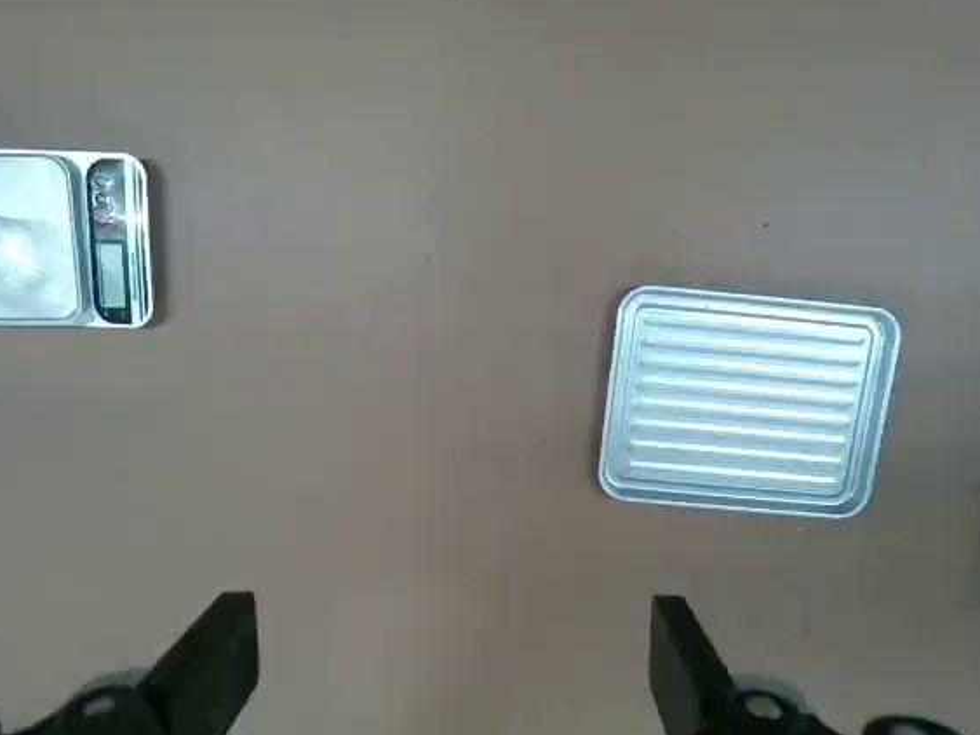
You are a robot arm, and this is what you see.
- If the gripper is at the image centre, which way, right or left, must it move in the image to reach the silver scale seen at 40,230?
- Left.
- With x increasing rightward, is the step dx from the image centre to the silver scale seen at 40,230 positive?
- No.
